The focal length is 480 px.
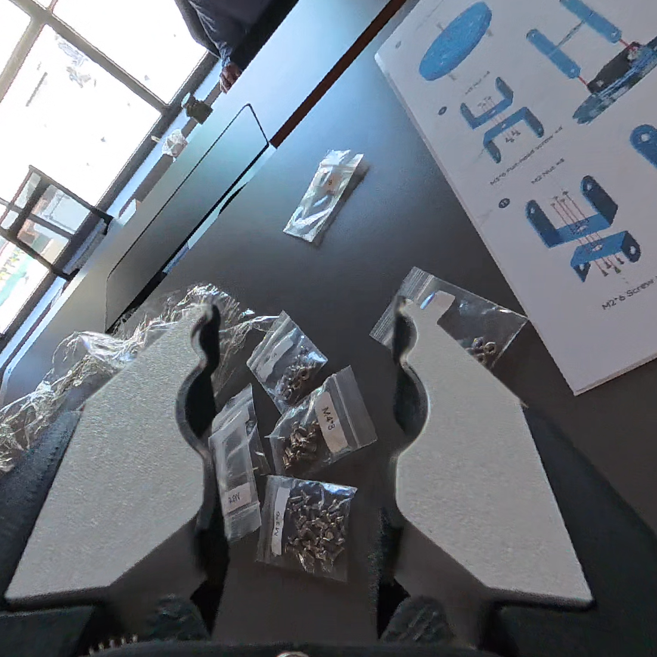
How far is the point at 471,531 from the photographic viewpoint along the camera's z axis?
0.069m

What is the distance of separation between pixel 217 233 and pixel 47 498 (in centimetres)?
35.3

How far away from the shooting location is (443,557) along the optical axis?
0.066 m

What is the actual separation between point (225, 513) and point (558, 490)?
212 mm

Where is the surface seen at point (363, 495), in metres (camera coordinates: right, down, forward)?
(0.015, 0.074, 0.208)

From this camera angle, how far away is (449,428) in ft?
0.289

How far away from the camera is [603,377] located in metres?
0.166

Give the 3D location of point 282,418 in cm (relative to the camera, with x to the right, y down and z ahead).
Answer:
(-2.5, 4.8, 25.1)

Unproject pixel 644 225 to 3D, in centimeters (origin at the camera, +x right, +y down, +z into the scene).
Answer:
(11.1, -3.6, 17.7)

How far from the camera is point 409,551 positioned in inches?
2.72

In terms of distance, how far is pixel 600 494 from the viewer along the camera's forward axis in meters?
0.076

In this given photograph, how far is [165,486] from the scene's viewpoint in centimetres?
7.5

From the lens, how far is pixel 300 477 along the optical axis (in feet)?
0.769

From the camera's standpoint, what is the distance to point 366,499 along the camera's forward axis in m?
0.206

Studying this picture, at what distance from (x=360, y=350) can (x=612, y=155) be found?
5.19 inches
